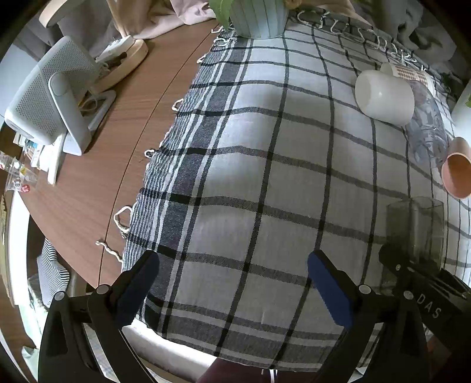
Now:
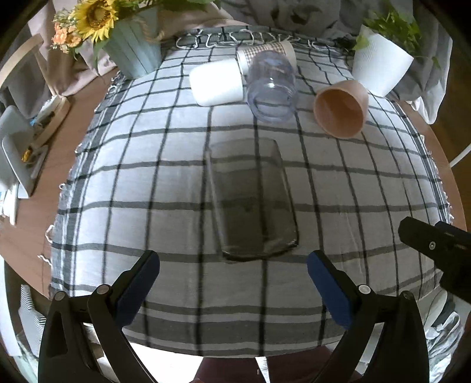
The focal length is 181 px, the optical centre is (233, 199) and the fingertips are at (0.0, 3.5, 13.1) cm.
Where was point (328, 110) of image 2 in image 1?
[448, 168]
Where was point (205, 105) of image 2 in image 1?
[370, 115]
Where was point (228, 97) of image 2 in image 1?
[394, 120]
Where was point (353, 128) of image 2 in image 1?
[461, 191]
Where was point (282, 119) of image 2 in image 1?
[422, 160]
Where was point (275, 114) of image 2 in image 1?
[422, 156]
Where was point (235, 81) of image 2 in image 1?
[409, 110]
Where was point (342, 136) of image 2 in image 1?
[453, 194]
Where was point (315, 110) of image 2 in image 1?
[443, 166]
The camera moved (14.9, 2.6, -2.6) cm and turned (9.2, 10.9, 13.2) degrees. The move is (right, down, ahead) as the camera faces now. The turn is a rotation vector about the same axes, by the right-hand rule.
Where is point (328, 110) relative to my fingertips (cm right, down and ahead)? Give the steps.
Match in image 1: (448, 168)
Lens distortion: too large to triangulate
Depth ≈ 21.0 cm
Right of the camera ≈ 13.6 cm
Down from the camera ≈ -12.7 cm
From the fingertips = (right, down, depth) − fingertips = (13.6, -12.7, 21.0) − (0.0, 3.5, 13.1) = (13.6, -16.2, 7.9) cm
Between the fingers? no
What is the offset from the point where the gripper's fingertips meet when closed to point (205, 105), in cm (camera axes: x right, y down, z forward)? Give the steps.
Match in image 1: (370, 115)
Lens distortion: too large to triangulate
Depth ≈ 22.8 cm
Right of the camera ≈ -3.9 cm
Down from the camera ≈ -13.3 cm
From the fingertips = (right, down, depth) − fingertips = (-3.9, -13.3, 22.8) − (0.0, 3.5, 13.1) = (-3.9, -16.8, 9.7) cm
Between the fingers? no
